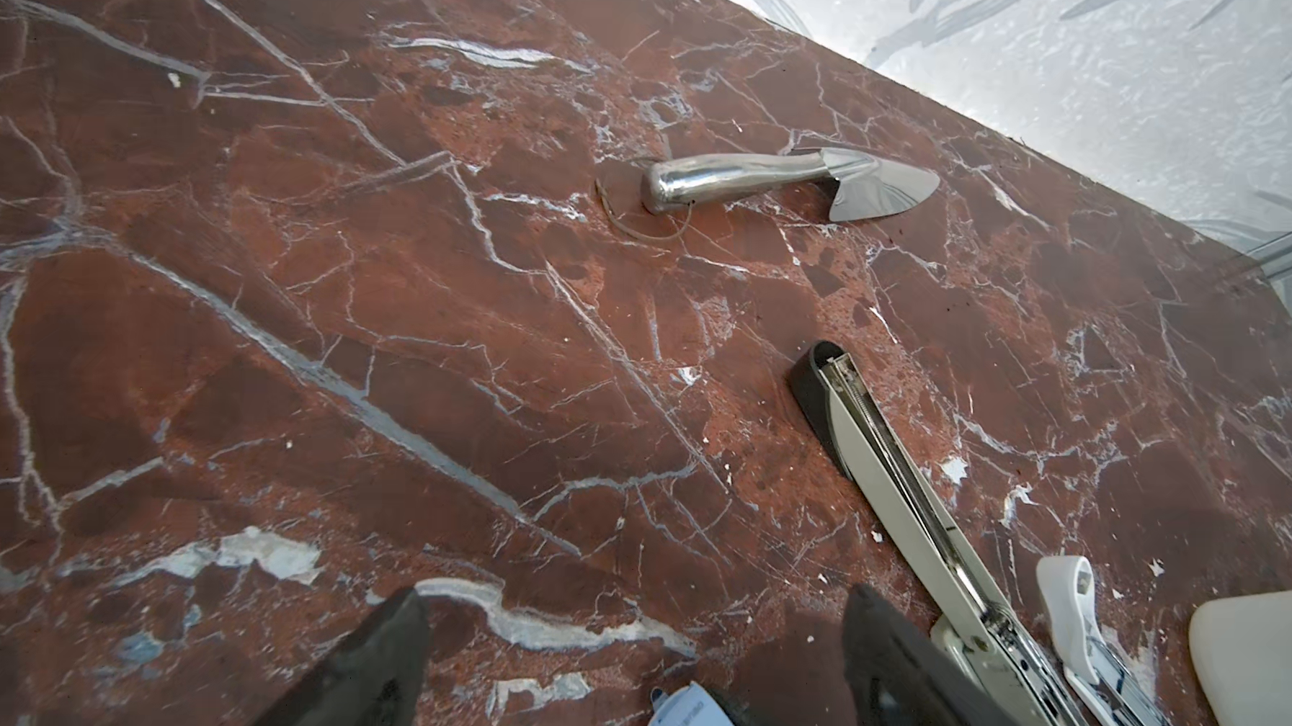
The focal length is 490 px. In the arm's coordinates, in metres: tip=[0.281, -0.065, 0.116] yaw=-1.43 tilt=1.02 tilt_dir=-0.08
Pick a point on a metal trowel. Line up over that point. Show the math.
Metal trowel: pixel (883, 186)
Spot straight below the gripper: (531, 627)
Error right in the image ~ 0.231 m
Error up in the image ~ 0.268 m
Image right, in the arm's axes = (cos(yaw), sin(yaw)) = (cos(-1.43), sin(-1.43)) = (0.140, -0.990)
Image up, in the arm's axes = (-sin(yaw), cos(yaw)) = (0.990, 0.140)
Move = error right * image right + error up * image up = 0.231 * (0.140, -0.990) + 0.268 * (0.990, 0.140) = (0.298, -0.191) m
Target = tip + move = (0.281, -0.065) + (0.298, -0.191) = (0.579, -0.256) m
Length of the move = sqrt(0.298**2 + (-0.191)**2) = 0.354 m
Already lined up (within 0.02 m)? 0.354 >= 0.02, so no
